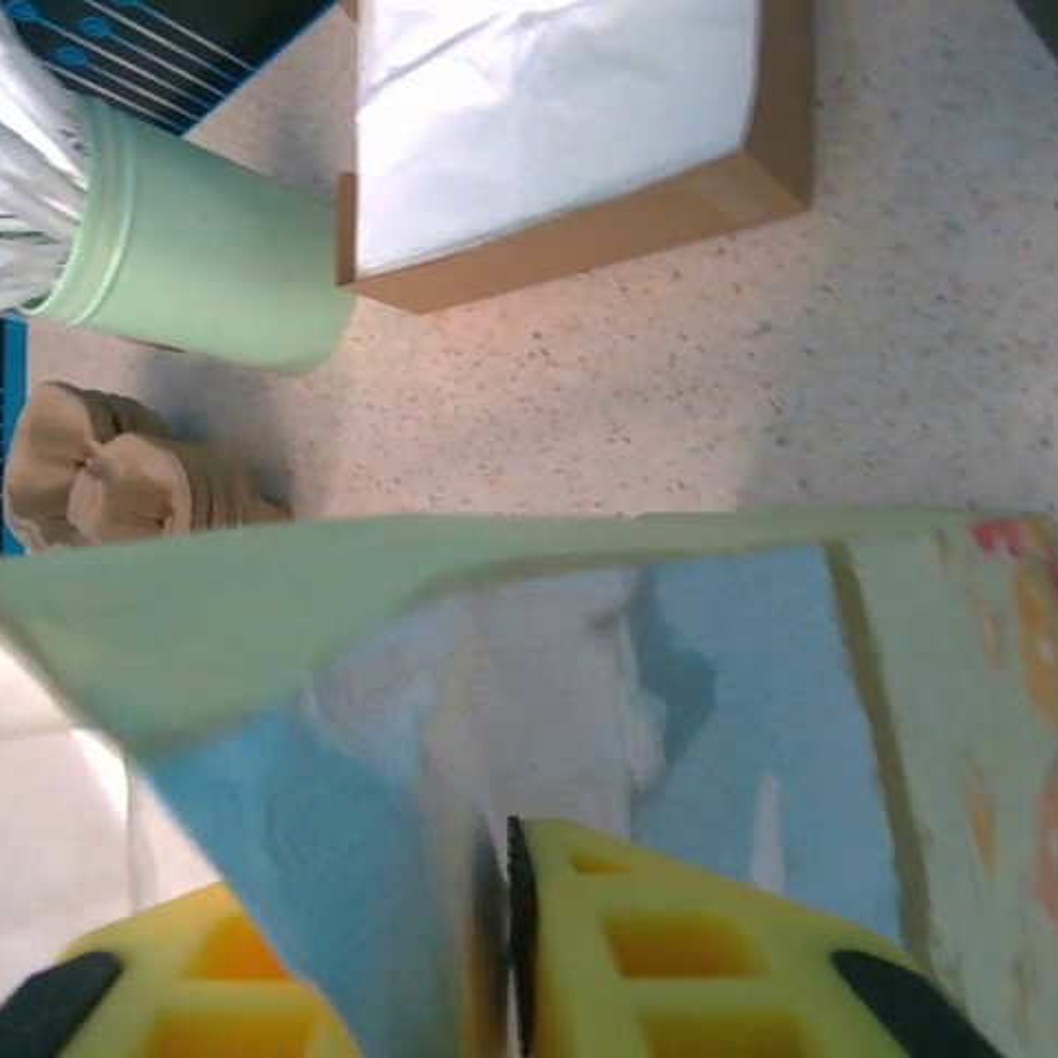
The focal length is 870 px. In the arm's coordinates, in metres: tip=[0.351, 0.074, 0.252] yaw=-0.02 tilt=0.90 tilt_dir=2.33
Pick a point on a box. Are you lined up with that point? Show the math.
Box: pixel (754, 186)
Going straight down, the gripper lands at: (907, 737)
Gap right in the image ~ -0.048 m
Gap up in the image ~ 0.181 m
Image right, in the arm's axes = (cos(yaw), sin(yaw)) = (cos(-0.02), sin(-0.02)) = (1.000, -0.020)
Image up, in the arm's axes = (-sin(yaw), cos(yaw)) = (0.020, 1.000)
Move = gap right * image right + gap up * image up = -0.048 * (1.000, -0.020) + 0.181 * (0.020, 1.000) = (-0.044, 0.182) m
Goal = tip + move = (0.351, 0.074) + (-0.044, 0.182) = (0.307, 0.256) m
Length of the move = sqrt((-0.044)**2 + 0.182**2) = 0.187 m
Lined up (within 0.02 m)? 0.187 >= 0.02, so no
